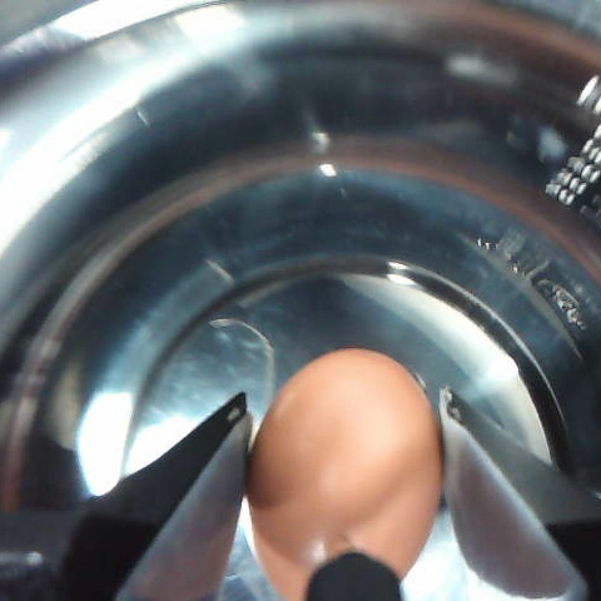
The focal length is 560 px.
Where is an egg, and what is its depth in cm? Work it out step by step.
Position in the image: (344, 457)
Opposite edges: (247, 485), (441, 457)
Apparent size = √((441 − 247)² + (485 − 457)²) = 196 px
True size ≈ 4.1 cm
Distance from the camera = focal length × true size / apparent size = 560 × 4.1 / 196 = 11.7 cm
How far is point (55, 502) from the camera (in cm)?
17.0
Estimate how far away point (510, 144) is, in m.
0.132
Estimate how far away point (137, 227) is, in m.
0.161
